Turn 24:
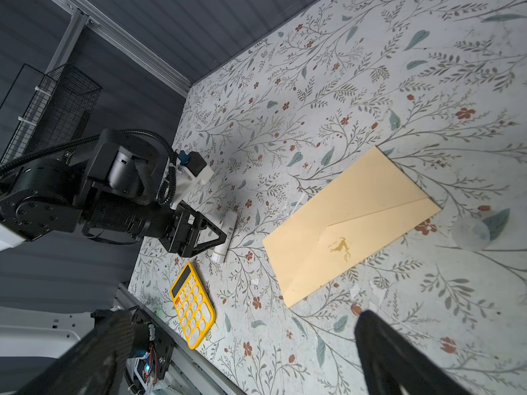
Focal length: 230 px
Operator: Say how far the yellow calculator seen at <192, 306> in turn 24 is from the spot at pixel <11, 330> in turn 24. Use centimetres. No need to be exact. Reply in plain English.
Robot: The vector from the yellow calculator seen at <192, 306> in turn 24 to the spot at pixel <11, 330> in turn 24 has a length of 28 cm.
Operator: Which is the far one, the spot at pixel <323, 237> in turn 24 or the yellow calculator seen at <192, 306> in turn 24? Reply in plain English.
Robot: Of the spot at pixel <323, 237> in turn 24 and the yellow calculator seen at <192, 306> in turn 24, the more remote from the camera is the yellow calculator seen at <192, 306> in turn 24.
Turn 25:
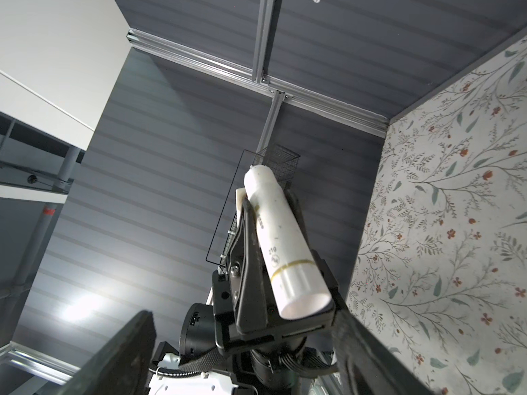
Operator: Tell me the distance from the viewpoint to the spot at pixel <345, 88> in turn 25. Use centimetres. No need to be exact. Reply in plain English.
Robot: From where the picture was taken, the spot at pixel <345, 88> in turn 25 is about 74 cm away.
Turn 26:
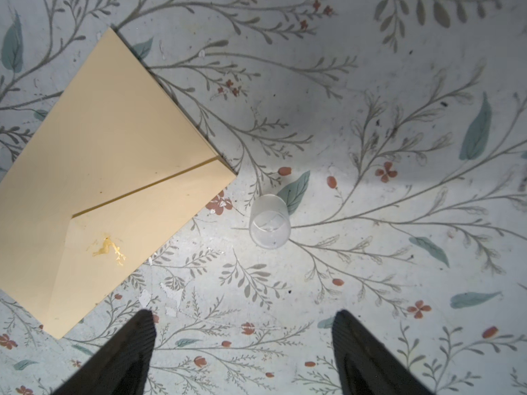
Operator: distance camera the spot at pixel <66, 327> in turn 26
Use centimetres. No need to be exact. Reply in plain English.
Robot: The range from the camera to the spot at pixel <66, 327> in turn 26 is 19 cm.
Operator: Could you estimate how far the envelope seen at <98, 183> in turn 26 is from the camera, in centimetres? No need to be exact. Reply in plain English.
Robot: Seen from the camera, the envelope seen at <98, 183> in turn 26 lies at a depth of 15 cm.
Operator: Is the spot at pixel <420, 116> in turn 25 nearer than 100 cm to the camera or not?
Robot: yep
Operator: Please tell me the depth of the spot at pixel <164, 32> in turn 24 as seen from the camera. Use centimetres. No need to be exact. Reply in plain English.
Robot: The camera is separated from the spot at pixel <164, 32> in turn 24 by 70 cm.
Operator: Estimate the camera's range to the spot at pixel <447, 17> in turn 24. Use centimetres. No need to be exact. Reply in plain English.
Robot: Measured from the camera, the spot at pixel <447, 17> in turn 24 is 32 cm away.
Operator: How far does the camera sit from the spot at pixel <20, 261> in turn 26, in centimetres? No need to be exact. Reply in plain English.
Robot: The z-distance from the camera to the spot at pixel <20, 261> in turn 26 is 17 cm.
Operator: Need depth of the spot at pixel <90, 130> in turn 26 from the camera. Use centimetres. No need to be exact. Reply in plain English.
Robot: The spot at pixel <90, 130> in turn 26 is at a depth of 14 cm.
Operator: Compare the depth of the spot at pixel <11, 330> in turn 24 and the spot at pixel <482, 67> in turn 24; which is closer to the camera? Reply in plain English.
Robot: Between the spot at pixel <11, 330> in turn 24 and the spot at pixel <482, 67> in turn 24, the one closer to the camera is the spot at pixel <482, 67> in turn 24.
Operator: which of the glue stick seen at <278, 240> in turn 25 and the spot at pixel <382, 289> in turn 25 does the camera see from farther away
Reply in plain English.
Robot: As for the glue stick seen at <278, 240> in turn 25 and the spot at pixel <382, 289> in turn 25, the farther away is the spot at pixel <382, 289> in turn 25.
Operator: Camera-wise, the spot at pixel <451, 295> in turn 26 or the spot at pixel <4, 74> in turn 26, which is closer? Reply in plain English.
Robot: Of the spot at pixel <4, 74> in turn 26 and the spot at pixel <451, 295> in turn 26, the one nearer the lens is the spot at pixel <4, 74> in turn 26.
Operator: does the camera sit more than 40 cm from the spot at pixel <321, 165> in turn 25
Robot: yep
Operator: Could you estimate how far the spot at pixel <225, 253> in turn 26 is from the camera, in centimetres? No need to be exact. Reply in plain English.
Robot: Measured from the camera, the spot at pixel <225, 253> in turn 26 is 17 cm away.
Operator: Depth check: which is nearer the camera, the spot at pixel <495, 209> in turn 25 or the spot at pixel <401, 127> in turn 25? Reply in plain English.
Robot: Between the spot at pixel <495, 209> in turn 25 and the spot at pixel <401, 127> in turn 25, the one more in the foreground is the spot at pixel <495, 209> in turn 25.
